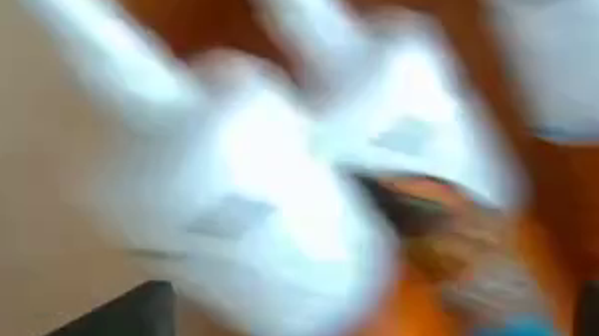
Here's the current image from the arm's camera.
Input: What's the depth to the surface at (279, 277)?
a: 23.4cm b: 14.2cm c: 8.6cm
Output: b: 14.2cm
Input: How far off is the surface at (54, 152) from whoever took this picture?
a: 37.2cm b: 24.5cm
Output: b: 24.5cm
Input: What's the distance from my viewpoint to the surface at (12, 56)?
a: 24.6cm b: 15.8cm c: 38.4cm
Output: a: 24.6cm
